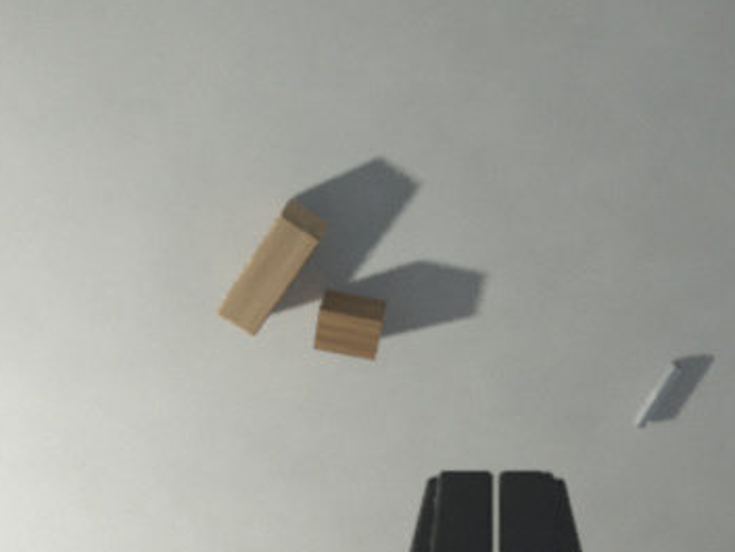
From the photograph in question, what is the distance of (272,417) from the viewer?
0.517m

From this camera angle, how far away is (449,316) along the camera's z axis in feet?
1.559

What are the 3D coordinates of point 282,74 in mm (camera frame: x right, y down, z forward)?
(-40, -97, 433)

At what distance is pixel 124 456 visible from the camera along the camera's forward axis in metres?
0.542

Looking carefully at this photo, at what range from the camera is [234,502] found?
1.796ft

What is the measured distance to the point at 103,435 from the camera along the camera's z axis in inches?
21.13

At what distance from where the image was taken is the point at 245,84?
438 mm

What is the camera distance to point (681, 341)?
464 mm

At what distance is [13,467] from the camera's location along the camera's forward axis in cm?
55.5
